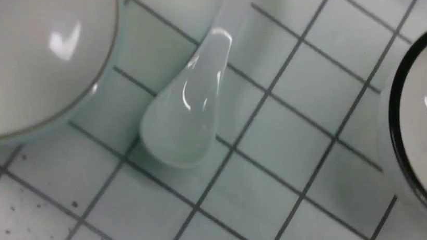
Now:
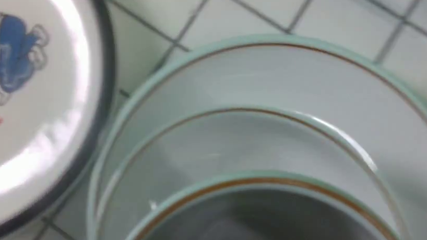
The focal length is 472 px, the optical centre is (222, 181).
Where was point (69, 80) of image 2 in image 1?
out of view
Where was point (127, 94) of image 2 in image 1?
out of view
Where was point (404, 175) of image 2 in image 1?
out of view
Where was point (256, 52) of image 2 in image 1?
out of view
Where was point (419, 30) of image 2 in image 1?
out of view
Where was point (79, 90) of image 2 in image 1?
out of view
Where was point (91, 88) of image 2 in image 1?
out of view
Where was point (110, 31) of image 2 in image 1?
out of view
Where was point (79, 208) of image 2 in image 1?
out of view
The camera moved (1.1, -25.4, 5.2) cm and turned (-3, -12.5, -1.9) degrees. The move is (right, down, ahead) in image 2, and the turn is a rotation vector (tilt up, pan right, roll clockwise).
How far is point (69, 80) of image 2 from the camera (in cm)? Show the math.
Same point in image 1: out of view, so can't triangulate
Depth ≈ 24.5 cm
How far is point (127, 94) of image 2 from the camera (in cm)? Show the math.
Same point in image 1: out of view, so can't triangulate
Depth ≈ 25.0 cm
